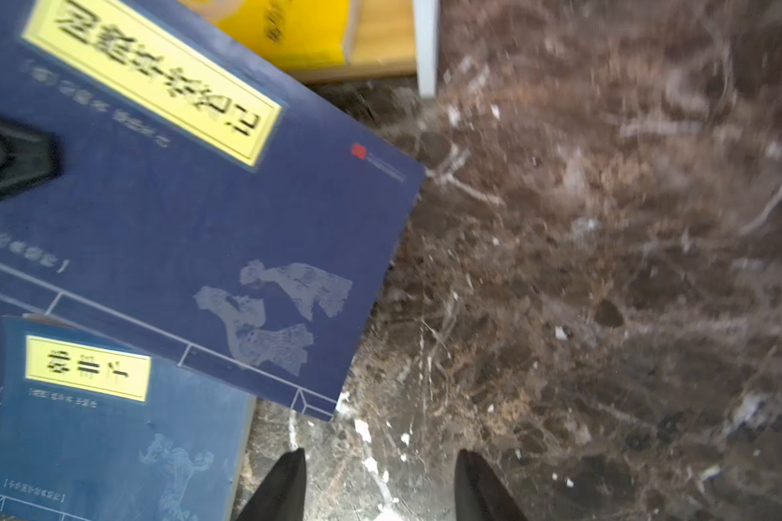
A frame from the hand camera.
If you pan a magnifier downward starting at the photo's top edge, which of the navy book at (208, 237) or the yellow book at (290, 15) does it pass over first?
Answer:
The yellow book
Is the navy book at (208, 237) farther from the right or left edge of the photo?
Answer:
Right
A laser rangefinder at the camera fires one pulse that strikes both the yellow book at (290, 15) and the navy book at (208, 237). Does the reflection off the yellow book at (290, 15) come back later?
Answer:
Yes
